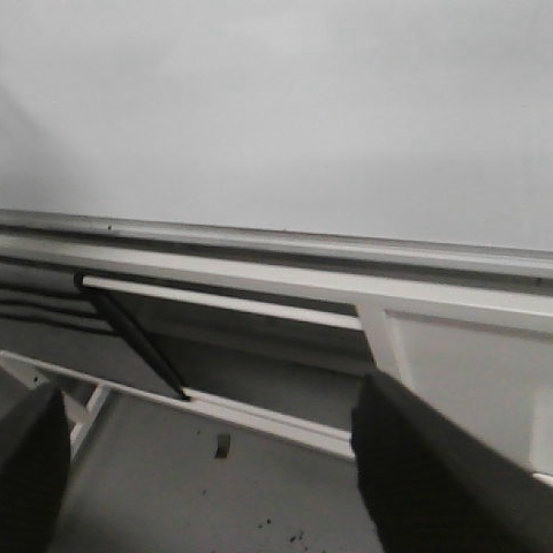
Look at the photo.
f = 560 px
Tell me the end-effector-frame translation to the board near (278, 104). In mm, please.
right 34 mm, up 47 mm and forward 192 mm
